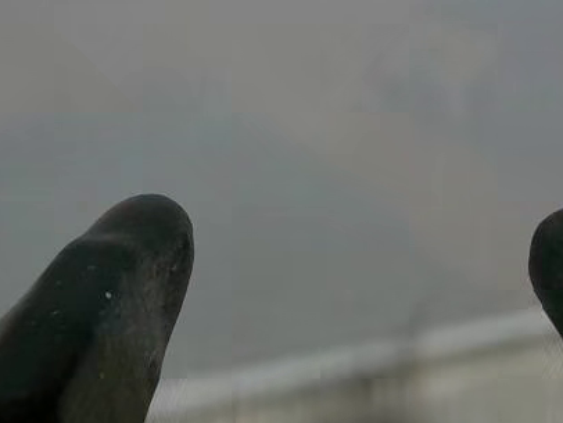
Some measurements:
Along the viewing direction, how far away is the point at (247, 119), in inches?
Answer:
The point at (247, 119) sits about 12.9 inches away.
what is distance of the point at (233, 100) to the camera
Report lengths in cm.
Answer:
It's 31.6 centimeters away.
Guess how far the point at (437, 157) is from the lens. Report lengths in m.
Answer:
Depth: 0.380 meters.
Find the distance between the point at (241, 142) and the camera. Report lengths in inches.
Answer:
Roughly 13.5 inches.
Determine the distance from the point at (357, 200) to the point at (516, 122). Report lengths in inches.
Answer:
roughly 4.8 inches
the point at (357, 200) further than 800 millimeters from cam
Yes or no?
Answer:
No.
